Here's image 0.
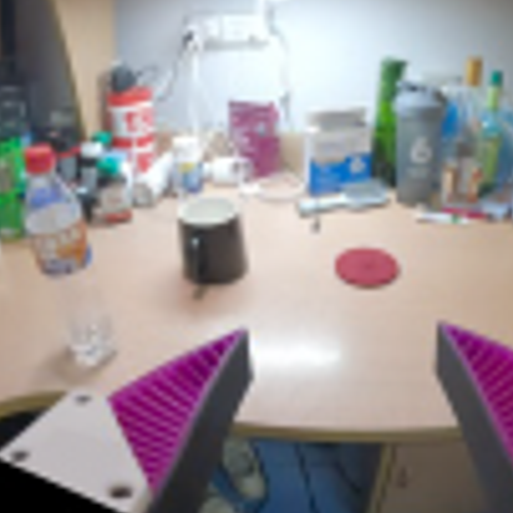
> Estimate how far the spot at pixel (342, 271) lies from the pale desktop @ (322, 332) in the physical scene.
12.9 cm
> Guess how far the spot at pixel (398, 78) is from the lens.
75.9 cm
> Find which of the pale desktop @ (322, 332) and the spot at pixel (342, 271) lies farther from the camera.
the spot at pixel (342, 271)
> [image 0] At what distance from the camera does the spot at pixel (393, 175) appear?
86.5 cm
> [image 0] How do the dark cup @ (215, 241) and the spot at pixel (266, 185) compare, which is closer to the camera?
the dark cup @ (215, 241)
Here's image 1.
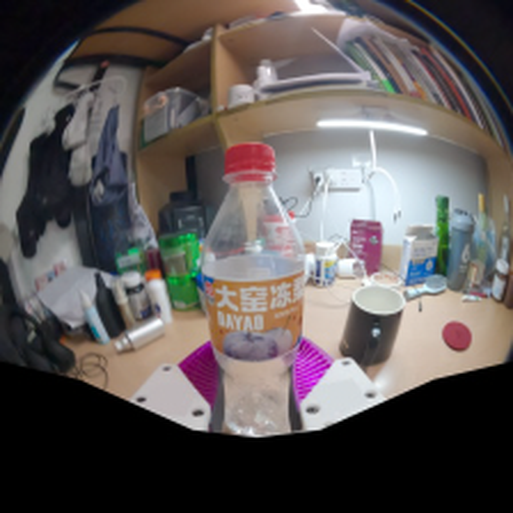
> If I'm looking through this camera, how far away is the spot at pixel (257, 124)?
48.2 cm
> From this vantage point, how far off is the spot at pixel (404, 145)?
50.5 cm
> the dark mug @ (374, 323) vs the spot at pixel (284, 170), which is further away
the spot at pixel (284, 170)
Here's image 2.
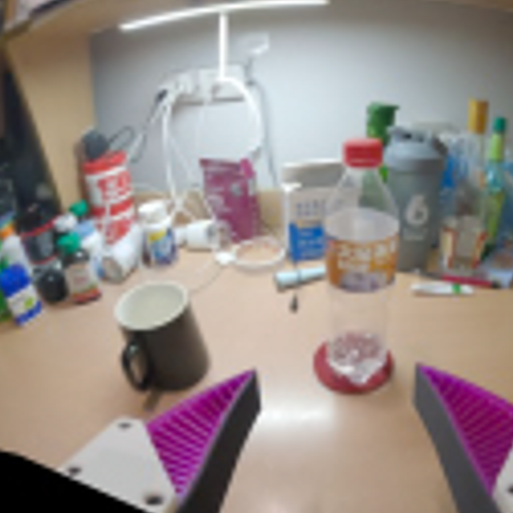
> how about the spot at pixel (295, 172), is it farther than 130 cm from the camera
no
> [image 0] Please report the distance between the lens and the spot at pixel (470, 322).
53.0 cm
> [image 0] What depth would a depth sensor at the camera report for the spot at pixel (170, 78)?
102.6 cm
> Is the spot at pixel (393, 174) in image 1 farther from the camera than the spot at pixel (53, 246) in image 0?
yes
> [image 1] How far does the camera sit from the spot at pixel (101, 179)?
40.0 cm
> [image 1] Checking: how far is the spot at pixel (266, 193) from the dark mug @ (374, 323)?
23.5 cm
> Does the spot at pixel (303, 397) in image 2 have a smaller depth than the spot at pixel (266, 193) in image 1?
no
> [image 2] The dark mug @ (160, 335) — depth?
36.0 cm
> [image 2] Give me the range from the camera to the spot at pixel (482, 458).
7.2 cm
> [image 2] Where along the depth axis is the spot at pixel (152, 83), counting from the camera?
75.0 cm
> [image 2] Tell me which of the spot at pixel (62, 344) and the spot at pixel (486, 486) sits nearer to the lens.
the spot at pixel (486, 486)
